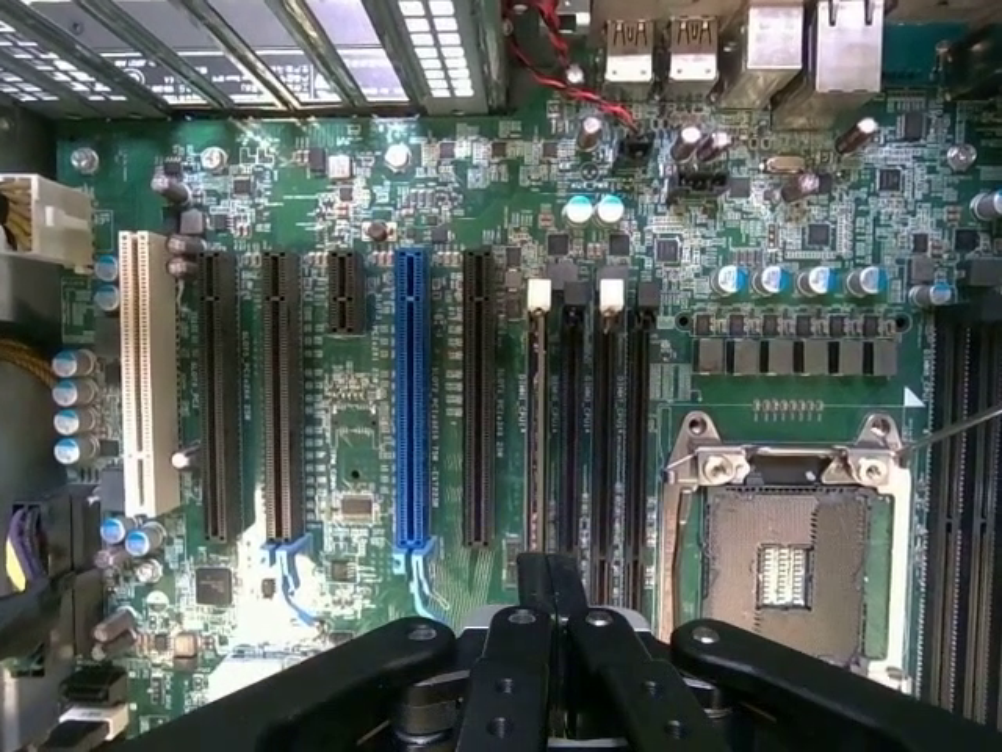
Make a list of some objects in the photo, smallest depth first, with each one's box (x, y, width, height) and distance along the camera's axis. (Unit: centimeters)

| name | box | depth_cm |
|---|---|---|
| red cable | [509, 39, 130, 93] | 16.4 |
| white power connector | [0, 174, 94, 97] | 17.5 |
| green motherboard | [59, 88, 938, 645] | 19.0 |

